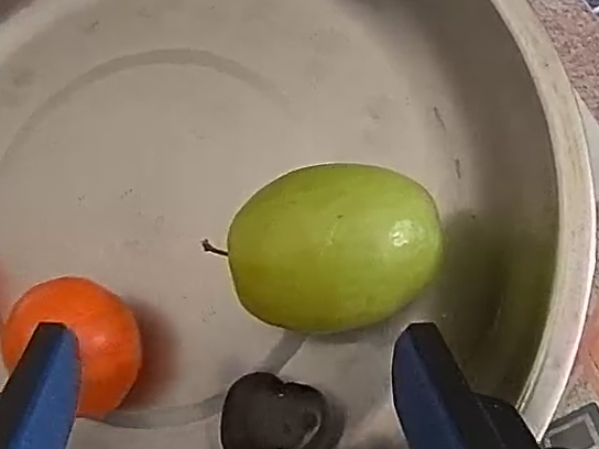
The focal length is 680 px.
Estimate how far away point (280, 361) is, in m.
0.170
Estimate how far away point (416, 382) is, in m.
0.098
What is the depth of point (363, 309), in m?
0.143
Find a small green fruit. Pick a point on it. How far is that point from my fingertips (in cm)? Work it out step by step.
Where the fingertips would meet: pixel (237, 350), depth ≈ 12.9 cm
Small green fruit: pixel (335, 244), depth ≈ 14.1 cm
Ahead = object depth - fingertip depth = 14.1 - 12.9 = 1.2 cm
Right of the fingertips ≈ 2.1 cm
Down from the fingertips ≈ -2.0 cm
Total distance = √(ahead² + right² + down²) = √(1.2² + 2.1² + (-2.0)²) = 3.1 cm
